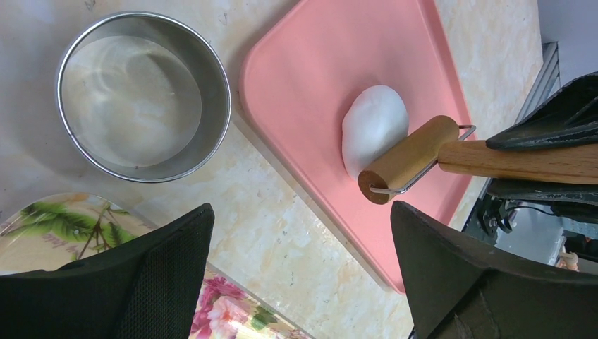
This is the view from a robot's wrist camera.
Operator: Would turning the camera left reduce the error in centring the wooden roller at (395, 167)?
Robot: no
Operator: Would the wooden roller be cut away before the middle if you cropped the photo bit by bit from its left side?
Robot: no
Operator: Quick one, camera's view: which side of the dough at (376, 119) is farther from the gripper, left or right?
Robot: right
